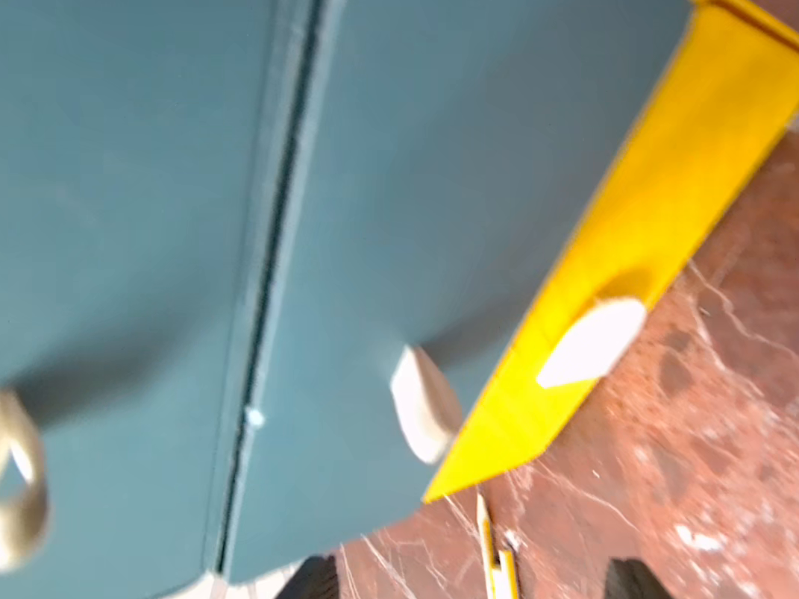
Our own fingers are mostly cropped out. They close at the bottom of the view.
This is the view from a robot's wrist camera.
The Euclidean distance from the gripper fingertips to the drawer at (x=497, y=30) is 8.9 centimeters.
